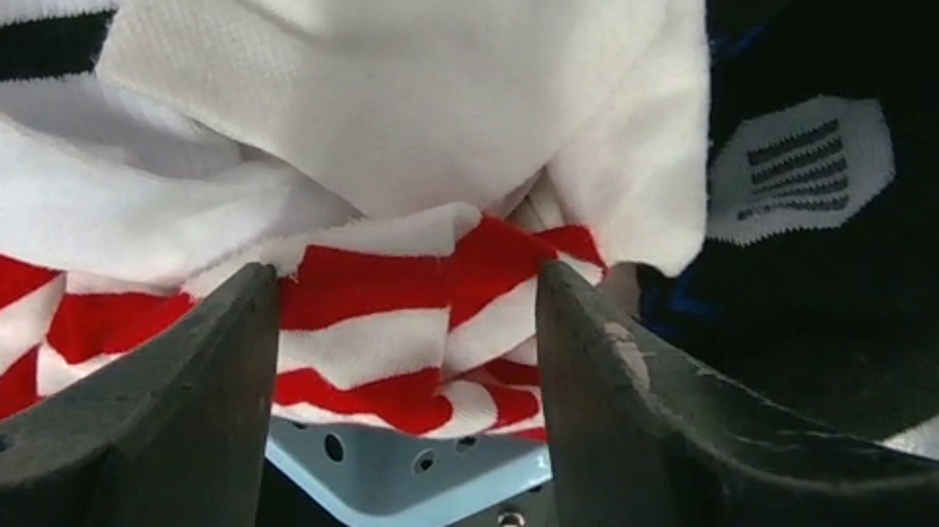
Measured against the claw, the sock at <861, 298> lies right.
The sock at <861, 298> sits 157 millimetres from the camera.
